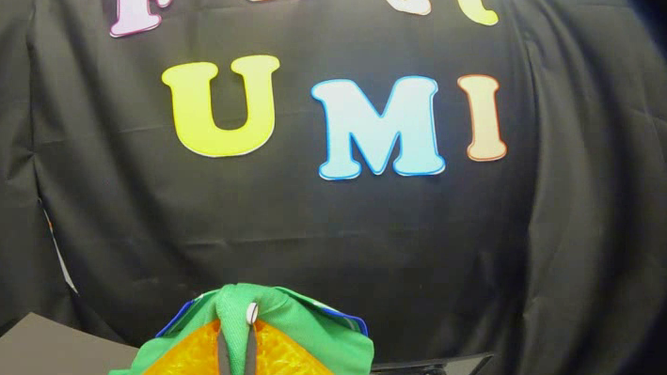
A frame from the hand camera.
The depth of the surface at (x=465, y=215) is 36 in.
From the viewpoint of this photo, the black cloth wall seen at (x=295, y=223) is 34 in away.
A straight line from the surface at (x=313, y=273) to the surface at (x=465, y=215) would be 20 in long.
